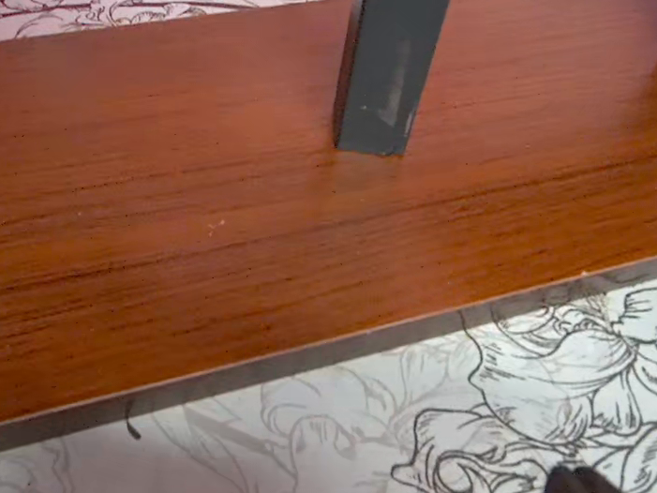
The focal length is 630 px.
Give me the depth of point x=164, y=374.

173 mm

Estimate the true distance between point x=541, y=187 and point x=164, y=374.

142 mm

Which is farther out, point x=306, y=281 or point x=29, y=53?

Point x=29, y=53

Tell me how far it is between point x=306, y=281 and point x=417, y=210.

48 mm

